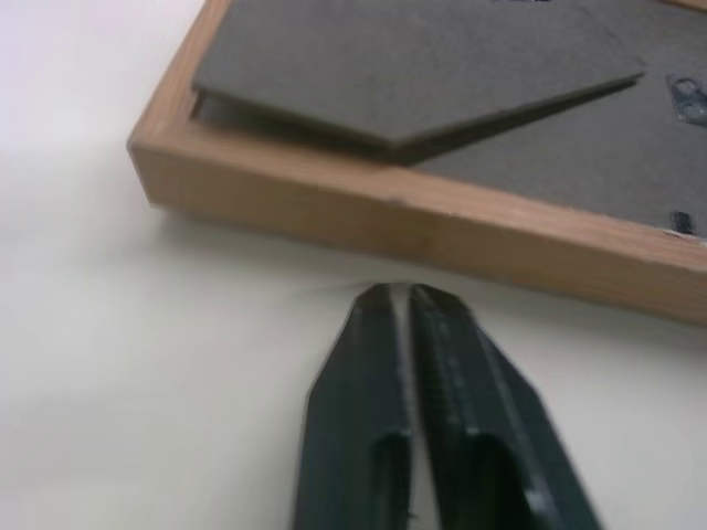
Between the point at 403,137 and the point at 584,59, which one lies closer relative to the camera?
the point at 403,137

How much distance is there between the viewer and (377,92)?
89 mm

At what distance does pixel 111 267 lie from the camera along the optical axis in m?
0.100

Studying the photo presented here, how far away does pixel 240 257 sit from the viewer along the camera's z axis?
10.2 centimetres

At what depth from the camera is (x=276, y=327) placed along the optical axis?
0.097m

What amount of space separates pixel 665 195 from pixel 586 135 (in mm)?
24

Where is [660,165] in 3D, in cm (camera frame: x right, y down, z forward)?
(7.8, -2.6, 11.0)

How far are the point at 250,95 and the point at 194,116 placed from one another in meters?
0.016

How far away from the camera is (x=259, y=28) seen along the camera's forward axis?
93 mm

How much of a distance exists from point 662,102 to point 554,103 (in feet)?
0.126

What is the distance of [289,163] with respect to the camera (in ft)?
0.285

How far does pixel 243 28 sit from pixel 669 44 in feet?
0.460

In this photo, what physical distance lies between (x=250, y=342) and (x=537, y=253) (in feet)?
0.212

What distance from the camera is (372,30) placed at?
101 millimetres

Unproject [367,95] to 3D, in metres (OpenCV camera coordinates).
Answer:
(0.003, -0.034, 0.087)

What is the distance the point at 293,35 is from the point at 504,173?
5.5cm

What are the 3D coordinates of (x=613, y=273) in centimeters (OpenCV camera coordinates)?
(5.8, 0.1, 9.6)

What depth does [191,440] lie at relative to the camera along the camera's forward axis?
86 mm

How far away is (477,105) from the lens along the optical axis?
3.78 inches
